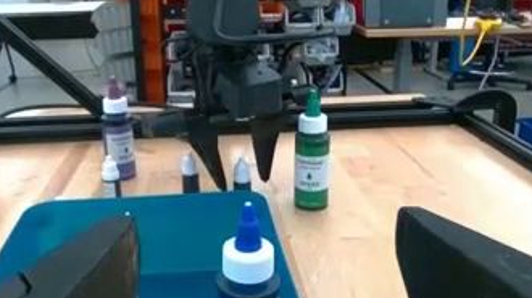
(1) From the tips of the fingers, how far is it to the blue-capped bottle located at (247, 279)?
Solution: 6.6 in
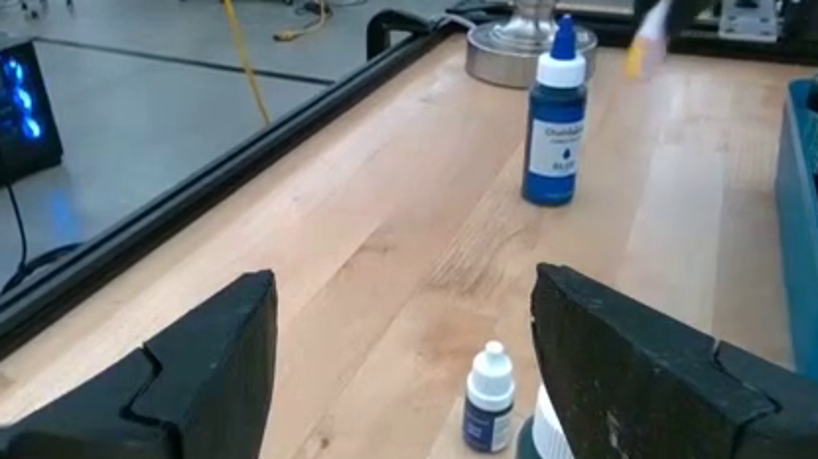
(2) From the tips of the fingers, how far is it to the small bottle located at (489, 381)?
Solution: 5.7 in
